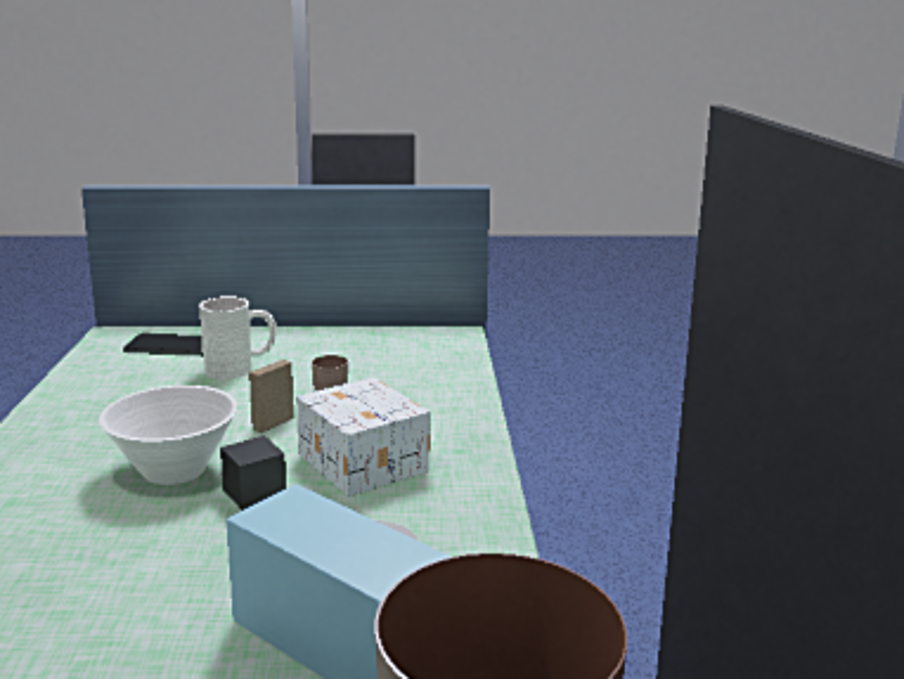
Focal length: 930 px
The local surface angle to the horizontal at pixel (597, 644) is 88°.
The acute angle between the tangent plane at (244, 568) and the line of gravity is 0°.
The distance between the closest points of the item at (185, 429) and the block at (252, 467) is 1.3 centimeters.
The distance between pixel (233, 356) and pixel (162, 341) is 18.1 centimeters.
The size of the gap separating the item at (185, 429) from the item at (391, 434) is 6.6 centimeters.
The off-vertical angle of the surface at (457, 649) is 3°.
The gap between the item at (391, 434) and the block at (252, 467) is 5.3 centimeters.
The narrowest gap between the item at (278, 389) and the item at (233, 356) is 14.8 centimeters.
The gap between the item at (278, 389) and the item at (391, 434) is 7.3 centimeters.
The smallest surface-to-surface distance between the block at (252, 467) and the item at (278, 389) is 10.9 centimeters.
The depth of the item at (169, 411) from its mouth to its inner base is 6.5 centimeters.
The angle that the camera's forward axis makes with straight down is 70°.
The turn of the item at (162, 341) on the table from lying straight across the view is 5°.
